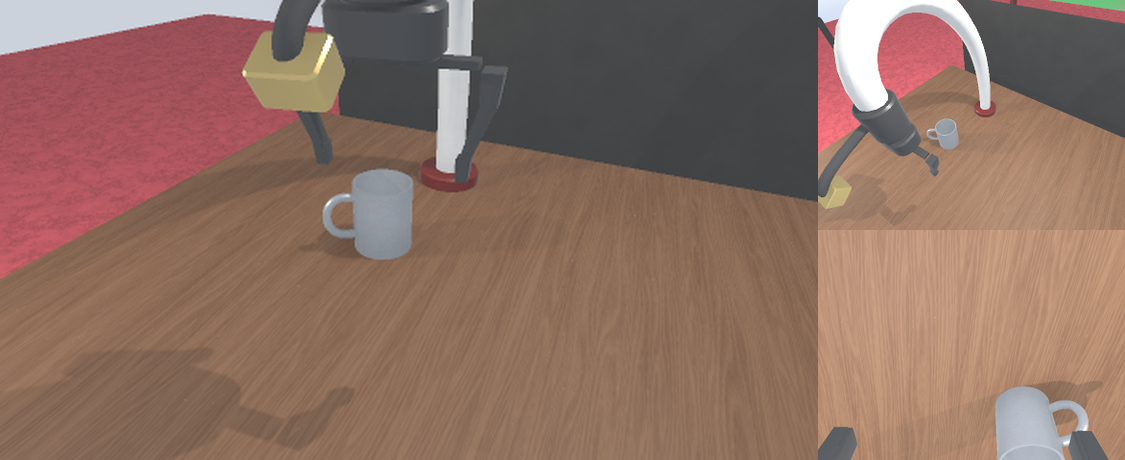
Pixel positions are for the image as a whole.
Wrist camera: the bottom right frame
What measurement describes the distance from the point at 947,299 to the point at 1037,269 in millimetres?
94

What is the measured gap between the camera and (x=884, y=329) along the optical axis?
1.029 ft

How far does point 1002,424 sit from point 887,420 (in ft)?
0.56

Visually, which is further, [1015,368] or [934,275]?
[1015,368]

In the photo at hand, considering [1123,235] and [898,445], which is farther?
[898,445]

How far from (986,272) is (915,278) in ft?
0.23

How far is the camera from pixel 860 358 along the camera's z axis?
0.34 metres

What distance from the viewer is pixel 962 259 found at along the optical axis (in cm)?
26.8

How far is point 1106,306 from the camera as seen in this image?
289 millimetres

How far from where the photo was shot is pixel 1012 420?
1.025ft

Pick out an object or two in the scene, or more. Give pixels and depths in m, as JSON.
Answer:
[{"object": "mug", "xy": [1031, 428], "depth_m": 0.297}]

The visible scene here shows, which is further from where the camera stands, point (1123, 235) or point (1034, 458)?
point (1034, 458)

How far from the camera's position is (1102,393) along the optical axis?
35.3 cm

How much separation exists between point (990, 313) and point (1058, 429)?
0.20m

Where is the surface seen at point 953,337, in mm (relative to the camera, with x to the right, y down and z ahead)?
(-20, -8, 316)

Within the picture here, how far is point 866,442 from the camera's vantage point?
0.42 meters

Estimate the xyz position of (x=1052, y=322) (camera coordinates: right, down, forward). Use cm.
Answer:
(8.6, -2.4, 30.1)

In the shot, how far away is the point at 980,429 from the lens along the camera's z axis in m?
0.40
